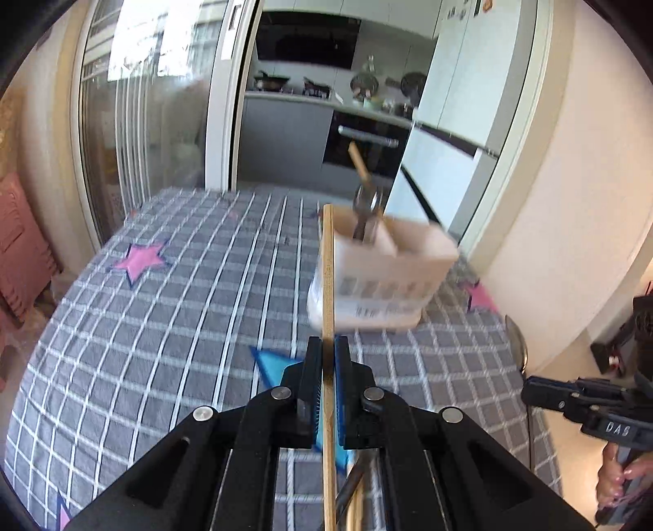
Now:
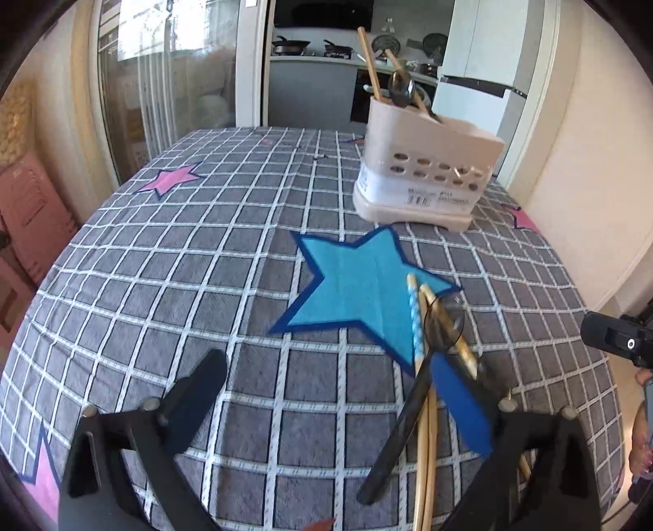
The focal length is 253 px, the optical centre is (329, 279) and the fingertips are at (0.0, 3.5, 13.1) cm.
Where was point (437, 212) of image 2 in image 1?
[385, 319]
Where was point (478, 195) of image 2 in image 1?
[429, 296]
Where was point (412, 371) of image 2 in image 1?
[344, 473]
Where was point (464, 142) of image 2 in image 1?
[413, 266]
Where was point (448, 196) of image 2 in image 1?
[396, 307]
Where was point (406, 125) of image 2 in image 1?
[357, 258]
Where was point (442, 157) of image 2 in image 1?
[390, 279]
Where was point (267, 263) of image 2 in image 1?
[229, 383]
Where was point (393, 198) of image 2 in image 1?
[342, 314]
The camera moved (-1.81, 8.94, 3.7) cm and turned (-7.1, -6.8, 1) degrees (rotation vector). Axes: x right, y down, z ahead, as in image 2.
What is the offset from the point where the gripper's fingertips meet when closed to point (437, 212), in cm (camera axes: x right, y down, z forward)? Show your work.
Match in image 1: (385, 319)
Lens distortion: too large to triangulate
Depth ≈ 26.9 cm
Right of the camera ≈ 12.7 cm
Down from the camera ≈ -7.9 cm
Offset = (right, down, depth) − fingertips = (12.7, -7.9, 26.9) − (0.0, 3.5, 13.1) = (12.7, -11.4, 13.8) cm
Would the fingertips close on that exact spot? no
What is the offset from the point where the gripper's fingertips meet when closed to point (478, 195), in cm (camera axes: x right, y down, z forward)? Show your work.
Match in image 1: (429, 296)
Lens distortion: too large to triangulate
Depth ≈ 25.1 cm
Right of the camera ≈ 17.9 cm
Down from the camera ≈ -10.1 cm
Offset = (right, down, depth) − fingertips = (17.9, -10.1, 25.1) − (0.0, 3.5, 13.1) = (17.9, -13.6, 12.0) cm
Would the fingertips close on that exact spot? no
